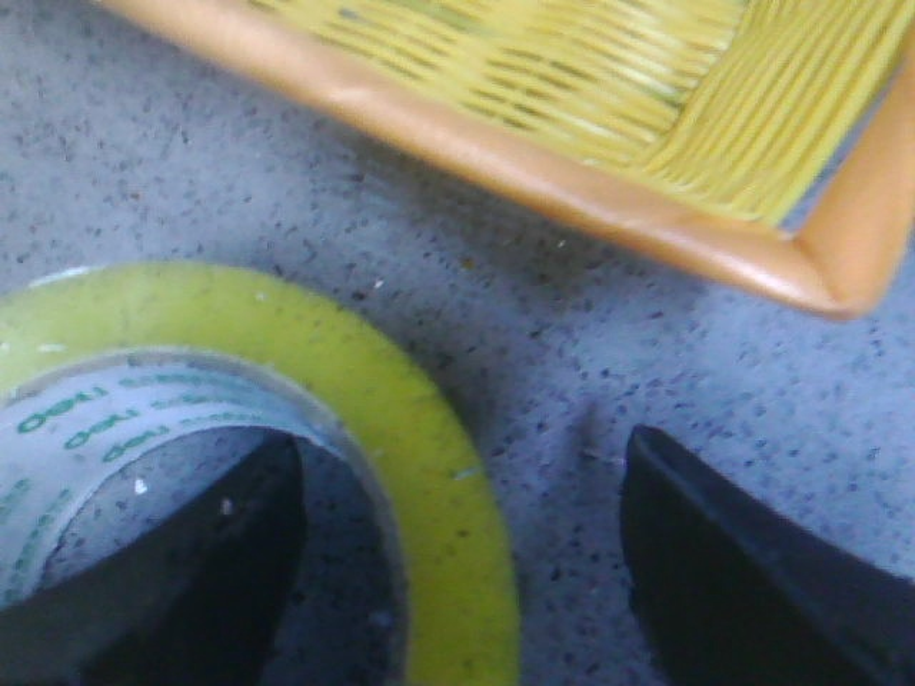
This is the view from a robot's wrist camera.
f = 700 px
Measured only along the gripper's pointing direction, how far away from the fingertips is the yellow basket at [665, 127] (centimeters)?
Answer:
About 8.0 cm, forward only.
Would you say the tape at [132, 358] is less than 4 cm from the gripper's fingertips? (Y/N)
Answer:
N
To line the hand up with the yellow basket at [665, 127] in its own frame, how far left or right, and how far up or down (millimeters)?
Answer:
Move the gripper 52 mm right and 54 mm up.
